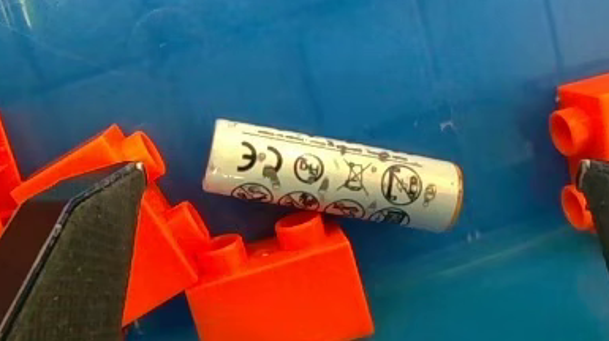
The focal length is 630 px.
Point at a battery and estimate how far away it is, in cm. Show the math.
Pixel: (258, 163)
Edge pixels: (209, 155), (460, 200)
Size in the image = √((460 − 209)² + (200 − 155)²) = 255 px
Real size ≈ 5.6 cm
Distance = focal length × real size / size in the image = 630 × 5.6 / 255 = 13.8 cm
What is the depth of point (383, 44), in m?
0.14
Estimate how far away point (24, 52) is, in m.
0.13
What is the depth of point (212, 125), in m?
0.14
